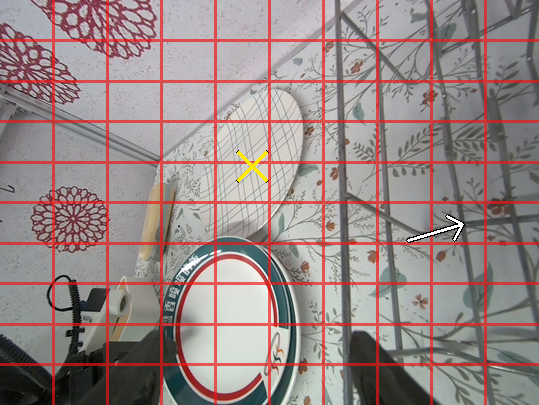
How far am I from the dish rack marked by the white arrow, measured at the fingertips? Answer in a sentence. The gap between the jaw tips and the dish rack marked by the white arrow is about 6.9 in.
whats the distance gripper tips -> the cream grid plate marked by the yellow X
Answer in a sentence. The straight-line distance between the gripper tips and the cream grid plate marked by the yellow X is 13.2 in.
